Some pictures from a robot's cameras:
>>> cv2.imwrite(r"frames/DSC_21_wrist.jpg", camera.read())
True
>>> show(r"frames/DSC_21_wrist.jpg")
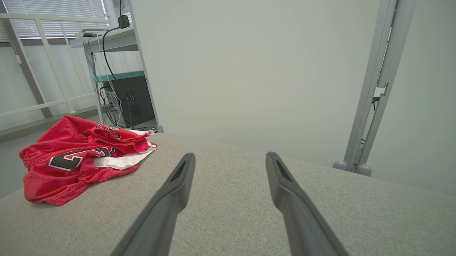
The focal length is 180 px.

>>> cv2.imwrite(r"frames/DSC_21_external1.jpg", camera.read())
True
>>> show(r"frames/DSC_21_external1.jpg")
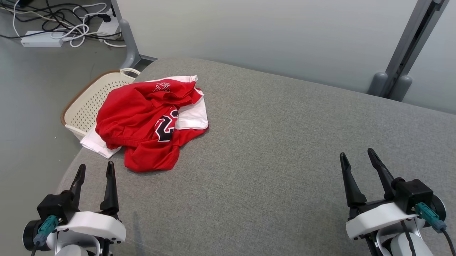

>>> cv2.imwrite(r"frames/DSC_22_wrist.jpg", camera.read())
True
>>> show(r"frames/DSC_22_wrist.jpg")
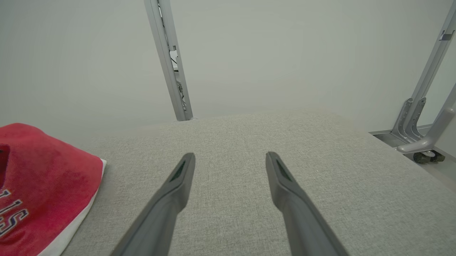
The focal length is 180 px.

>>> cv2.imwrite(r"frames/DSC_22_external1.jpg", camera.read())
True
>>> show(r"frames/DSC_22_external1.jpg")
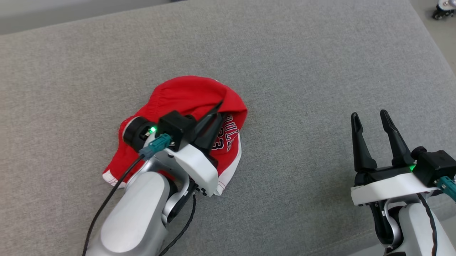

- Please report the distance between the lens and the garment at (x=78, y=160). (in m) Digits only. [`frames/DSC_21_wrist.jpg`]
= 0.324
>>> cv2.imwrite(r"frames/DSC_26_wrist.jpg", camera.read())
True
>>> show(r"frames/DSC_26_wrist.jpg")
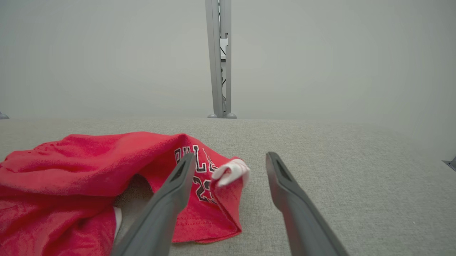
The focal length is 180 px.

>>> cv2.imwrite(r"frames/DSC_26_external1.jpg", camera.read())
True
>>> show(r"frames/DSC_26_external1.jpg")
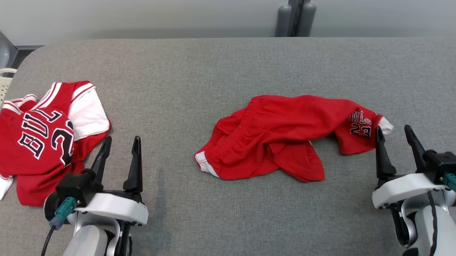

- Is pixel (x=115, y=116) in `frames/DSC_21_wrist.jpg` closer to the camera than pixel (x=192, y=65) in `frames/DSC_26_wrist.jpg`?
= no
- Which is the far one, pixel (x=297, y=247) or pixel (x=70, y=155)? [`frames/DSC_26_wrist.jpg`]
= pixel (x=70, y=155)
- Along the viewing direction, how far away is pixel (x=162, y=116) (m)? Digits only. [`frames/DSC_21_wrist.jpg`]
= 1.050
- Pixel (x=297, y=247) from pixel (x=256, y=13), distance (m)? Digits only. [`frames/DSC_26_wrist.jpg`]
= 0.591
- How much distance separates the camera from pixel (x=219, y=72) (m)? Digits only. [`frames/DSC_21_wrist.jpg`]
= 0.724
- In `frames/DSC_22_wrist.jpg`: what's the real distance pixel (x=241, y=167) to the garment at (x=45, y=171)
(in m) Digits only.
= 0.206
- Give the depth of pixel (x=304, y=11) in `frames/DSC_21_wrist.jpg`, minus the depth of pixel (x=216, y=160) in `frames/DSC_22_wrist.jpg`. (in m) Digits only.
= 0.227
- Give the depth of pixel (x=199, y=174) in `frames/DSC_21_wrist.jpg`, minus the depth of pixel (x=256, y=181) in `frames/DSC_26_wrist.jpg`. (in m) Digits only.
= 0.137
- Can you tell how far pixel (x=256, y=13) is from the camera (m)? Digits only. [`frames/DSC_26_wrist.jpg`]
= 0.489
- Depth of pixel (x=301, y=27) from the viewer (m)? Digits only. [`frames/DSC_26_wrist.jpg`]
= 0.495
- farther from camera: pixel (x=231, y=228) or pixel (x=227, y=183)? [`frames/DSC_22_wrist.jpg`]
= pixel (x=227, y=183)
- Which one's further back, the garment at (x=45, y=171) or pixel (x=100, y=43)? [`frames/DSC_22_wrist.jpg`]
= pixel (x=100, y=43)
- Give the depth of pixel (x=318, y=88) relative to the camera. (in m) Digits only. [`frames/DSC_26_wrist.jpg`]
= 0.587
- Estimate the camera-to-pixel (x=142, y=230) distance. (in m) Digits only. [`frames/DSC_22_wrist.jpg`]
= 0.061
